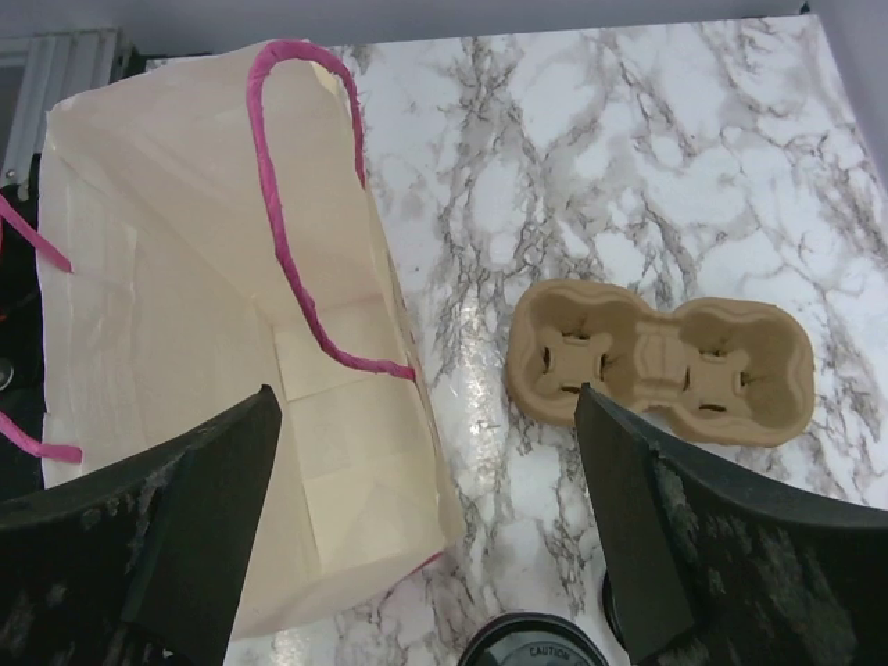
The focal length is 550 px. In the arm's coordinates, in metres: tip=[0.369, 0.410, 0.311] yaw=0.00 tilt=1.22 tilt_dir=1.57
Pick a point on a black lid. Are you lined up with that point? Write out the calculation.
Black lid: pixel (519, 638)
Going straight down, the gripper lands at: (438, 489)
Error right in the image: about 0.044 m
Error up in the image: about -0.086 m
Image right, in the arm's axes = (cos(yaw), sin(yaw)) = (cos(0.00), sin(0.00)) = (1.000, 0.000)
Image up, in the arm's axes = (-sin(yaw), cos(yaw)) = (0.000, 1.000)
Move = error right * image right + error up * image up = 0.044 * (1.000, 0.000) + (-0.086) * (0.000, 1.000) = (0.044, -0.086) m
Target = tip + move = (0.369, 0.410) + (0.044, -0.086) = (0.413, 0.324) m
Length of the move = sqrt(0.044^2 + (-0.086)^2) = 0.097 m
Lined up (within 0.02 m)? 0.097 >= 0.02, so no
